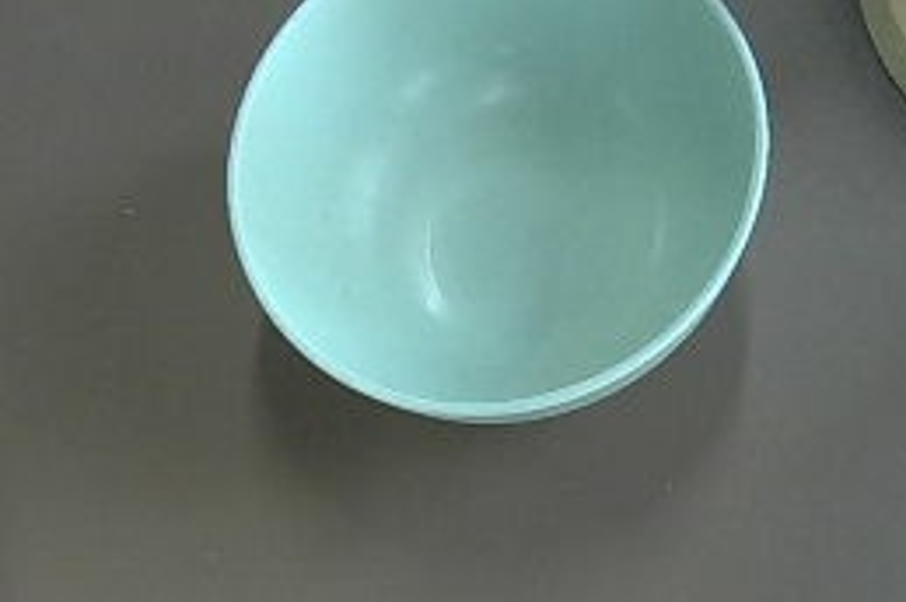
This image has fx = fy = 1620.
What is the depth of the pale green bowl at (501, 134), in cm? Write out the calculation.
True size ≈ 13.4 cm
Edge pixels: (229, 164), (764, 164)
Apparent size = 764 − 229 = 535 px
Depth = focal length × true size ÷ apparent size = 1620 × 13.4 ÷ 535 = 40.6 cm
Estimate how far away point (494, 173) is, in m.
0.446
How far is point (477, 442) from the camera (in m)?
0.441
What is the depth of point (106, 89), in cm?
49.1
